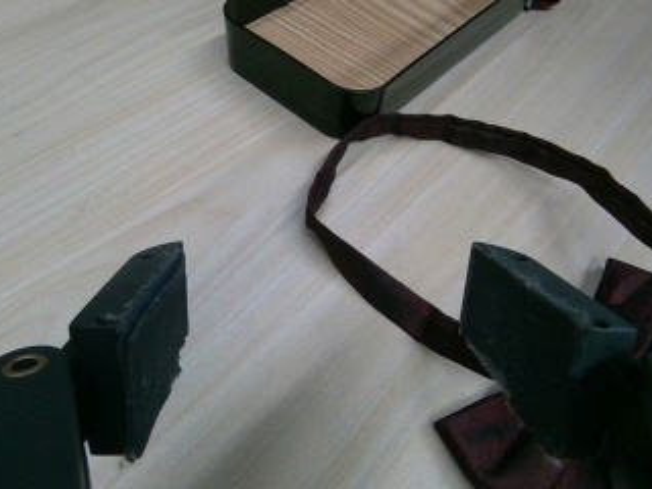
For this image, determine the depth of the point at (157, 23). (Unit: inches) 10.0
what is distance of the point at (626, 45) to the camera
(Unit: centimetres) 30.3
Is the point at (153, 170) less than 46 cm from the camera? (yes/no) yes
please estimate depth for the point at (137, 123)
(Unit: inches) 8.2
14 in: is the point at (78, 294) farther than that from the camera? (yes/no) no
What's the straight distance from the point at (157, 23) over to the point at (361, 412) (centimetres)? 24.1
